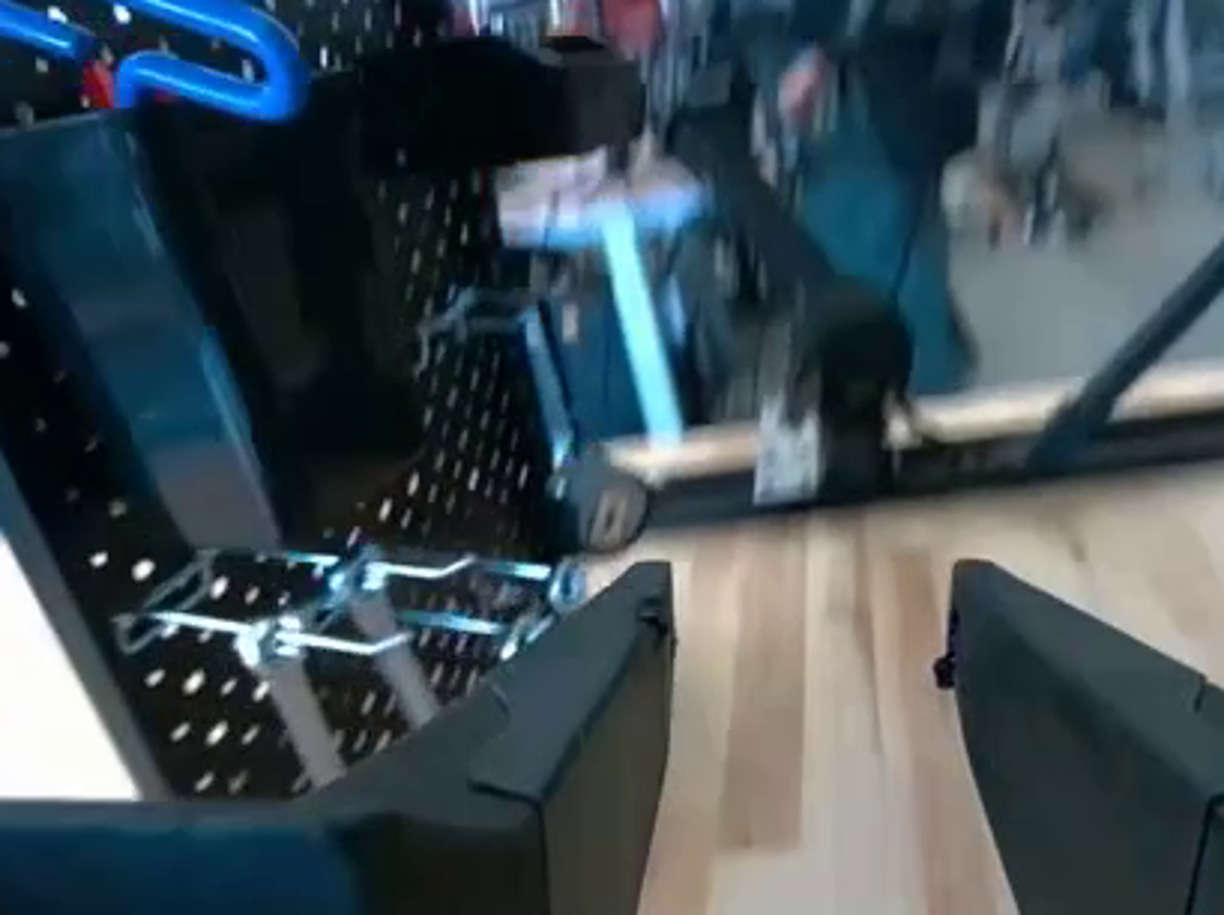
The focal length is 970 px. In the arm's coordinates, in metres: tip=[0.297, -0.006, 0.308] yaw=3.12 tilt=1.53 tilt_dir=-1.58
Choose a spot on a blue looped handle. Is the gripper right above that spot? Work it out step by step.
Blue looped handle: pixel (175, 73)
Going straight down, the gripper lands: below the image
Error right in the image ≈ -0.149 m
Error up in the image ≈ 0.183 m
Image right, in the arm's axes = (cos(yaw), sin(yaw)) = (cos(3.12), sin(3.12)) = (-1.000, 0.022)
Image up, in the arm's axes = (-sin(yaw), cos(yaw)) = (-0.022, -1.000)
Move = error right * image right + error up * image up = -0.149 * (-1.000, 0.022) + 0.183 * (-0.022, -1.000) = (0.145, -0.186) m
Goal = tip + move = (0.297, -0.006) + (0.145, -0.186) = (0.442, -0.192) m
Distance to move = sqrt(0.145^2 + (-0.186)^2) = 0.236 m
Lined up (within 0.02 m)? 0.236 >= 0.02, so no
